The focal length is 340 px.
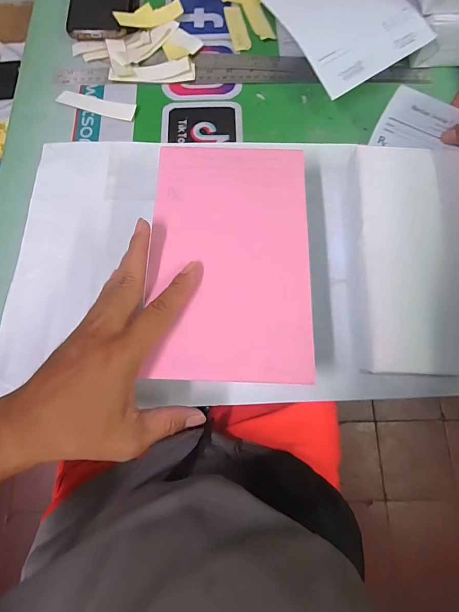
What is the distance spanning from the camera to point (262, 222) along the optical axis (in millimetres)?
297

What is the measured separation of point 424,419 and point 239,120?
102.0cm

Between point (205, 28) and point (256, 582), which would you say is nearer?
point (256, 582)

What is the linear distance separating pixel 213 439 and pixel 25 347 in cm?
27.2

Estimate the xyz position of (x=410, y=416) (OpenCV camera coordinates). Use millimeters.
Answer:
(524, 314, 1029)

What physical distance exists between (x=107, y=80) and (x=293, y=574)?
0.53 meters

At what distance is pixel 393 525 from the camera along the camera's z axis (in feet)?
3.19

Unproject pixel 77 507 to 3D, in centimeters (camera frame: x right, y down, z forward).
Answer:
(-18.9, 24.7, 44.4)

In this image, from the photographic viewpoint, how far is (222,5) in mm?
422

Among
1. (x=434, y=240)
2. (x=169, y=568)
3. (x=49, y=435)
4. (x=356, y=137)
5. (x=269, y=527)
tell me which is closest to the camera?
(x=49, y=435)

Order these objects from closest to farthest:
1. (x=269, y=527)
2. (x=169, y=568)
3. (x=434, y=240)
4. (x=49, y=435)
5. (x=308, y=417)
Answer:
1. (x=49, y=435)
2. (x=169, y=568)
3. (x=434, y=240)
4. (x=269, y=527)
5. (x=308, y=417)

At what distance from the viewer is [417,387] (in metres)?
0.32

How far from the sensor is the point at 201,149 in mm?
302

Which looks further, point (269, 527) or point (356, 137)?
point (356, 137)

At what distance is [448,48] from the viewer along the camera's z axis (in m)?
0.38

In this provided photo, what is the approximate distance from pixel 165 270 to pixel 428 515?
1089 millimetres

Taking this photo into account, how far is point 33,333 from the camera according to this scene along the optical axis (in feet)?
1.03

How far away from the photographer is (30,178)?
14.03 inches

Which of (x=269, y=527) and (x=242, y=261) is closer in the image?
(x=242, y=261)

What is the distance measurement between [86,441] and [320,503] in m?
0.30

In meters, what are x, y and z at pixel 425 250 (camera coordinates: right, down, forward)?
(0.171, -0.050, 0.295)

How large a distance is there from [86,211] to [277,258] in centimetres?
20.9

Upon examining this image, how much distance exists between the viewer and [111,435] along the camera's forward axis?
0.23 meters
